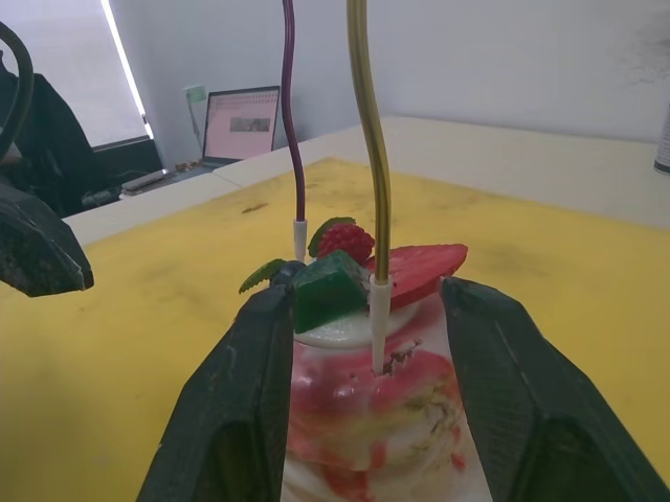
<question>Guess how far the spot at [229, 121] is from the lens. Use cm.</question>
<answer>Depth: 120.1 centimeters.</answer>
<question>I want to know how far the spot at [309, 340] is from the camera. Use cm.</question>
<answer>That's 11.5 centimeters.</answer>
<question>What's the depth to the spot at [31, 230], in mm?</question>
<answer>108 millimeters from the camera.</answer>
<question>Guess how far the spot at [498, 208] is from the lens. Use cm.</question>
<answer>About 34.6 centimeters from the camera.</answer>
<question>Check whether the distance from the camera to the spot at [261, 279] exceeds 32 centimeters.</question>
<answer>No.</answer>
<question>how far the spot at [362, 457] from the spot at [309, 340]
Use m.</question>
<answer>Roughly 0.035 meters in a straight line.</answer>
